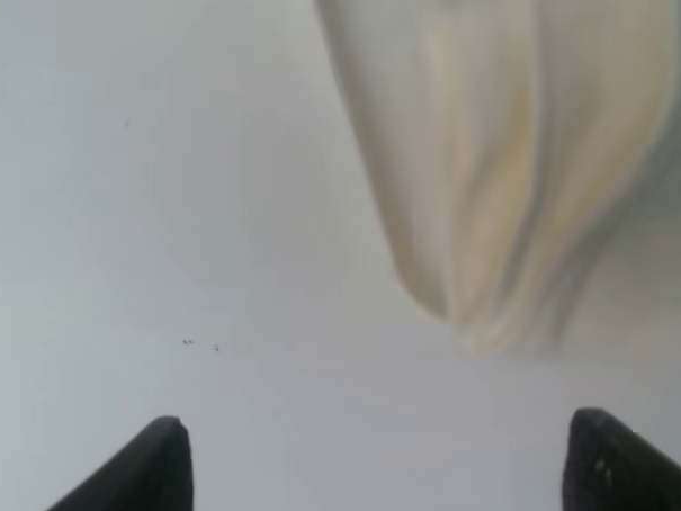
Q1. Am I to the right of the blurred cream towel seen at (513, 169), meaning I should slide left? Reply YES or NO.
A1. NO

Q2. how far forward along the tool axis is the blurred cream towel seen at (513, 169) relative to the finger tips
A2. ~10.7 centimetres

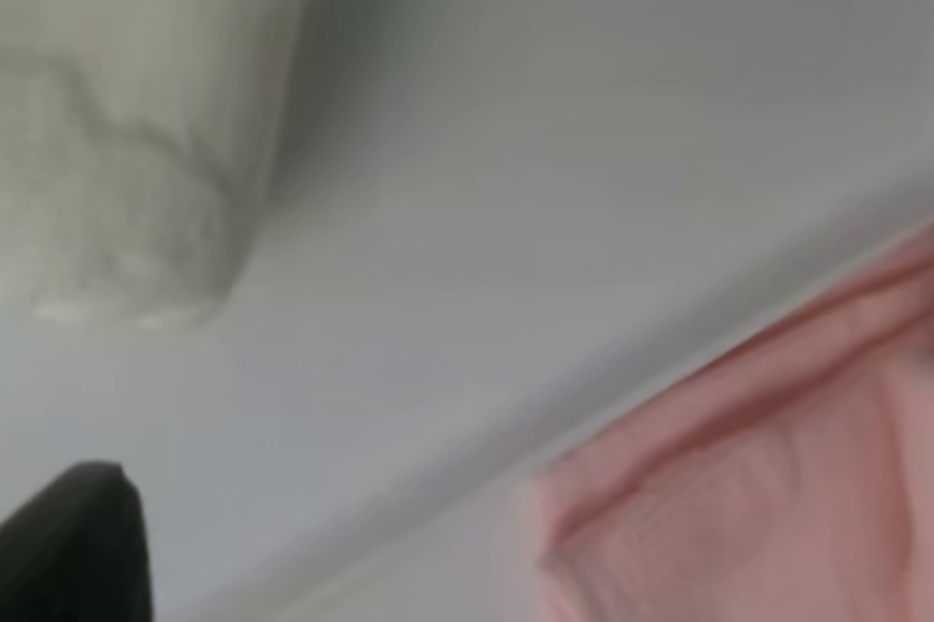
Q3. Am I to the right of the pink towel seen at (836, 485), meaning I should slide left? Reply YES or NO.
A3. NO

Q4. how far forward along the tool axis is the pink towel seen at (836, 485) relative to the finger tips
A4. ~11.7 centimetres

